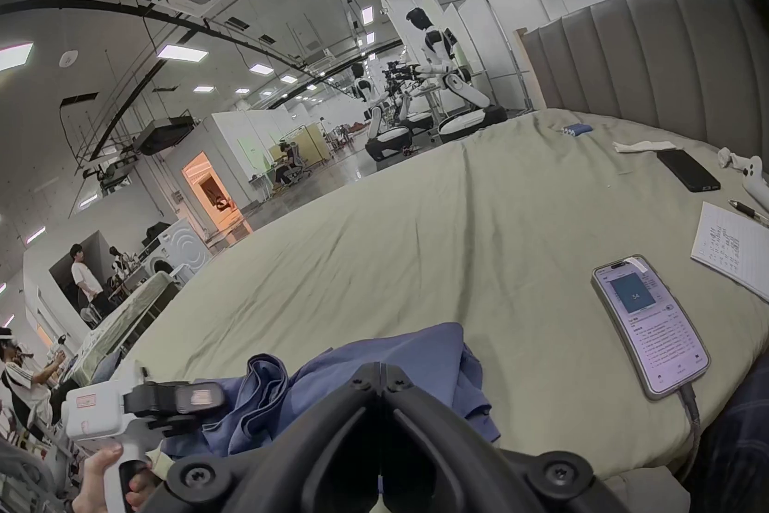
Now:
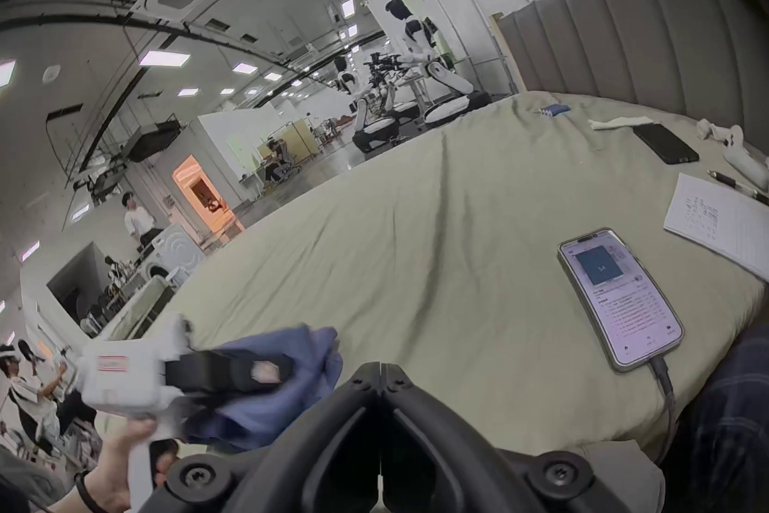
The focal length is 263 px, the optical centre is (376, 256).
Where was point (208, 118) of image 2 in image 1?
[222, 116]
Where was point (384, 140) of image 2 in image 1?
[396, 150]
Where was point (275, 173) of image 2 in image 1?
[285, 175]
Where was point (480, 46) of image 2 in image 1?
[497, 60]
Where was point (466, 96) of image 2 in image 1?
[482, 110]
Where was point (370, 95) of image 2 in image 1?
[385, 103]
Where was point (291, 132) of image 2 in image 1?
[304, 135]
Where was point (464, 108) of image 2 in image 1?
[480, 121]
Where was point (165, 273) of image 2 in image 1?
[170, 268]
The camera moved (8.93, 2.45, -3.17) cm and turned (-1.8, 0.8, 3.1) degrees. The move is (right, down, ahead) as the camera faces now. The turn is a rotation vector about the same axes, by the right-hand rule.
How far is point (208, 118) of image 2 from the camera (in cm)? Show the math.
Match in image 1: (222, 116)
Lens distortion: too large to triangulate
Estimated depth ≈ 592.3 cm
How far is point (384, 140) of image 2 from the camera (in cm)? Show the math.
Match in image 1: (396, 150)
Lens distortion: small
Corrected for the turn = (396, 150) rotated by (1.8, -0.8, -3.1) degrees = (386, 140)
Shift in x = 386 - 384 = 2 px, too small to triangulate
Estimated depth ≈ 369.0 cm
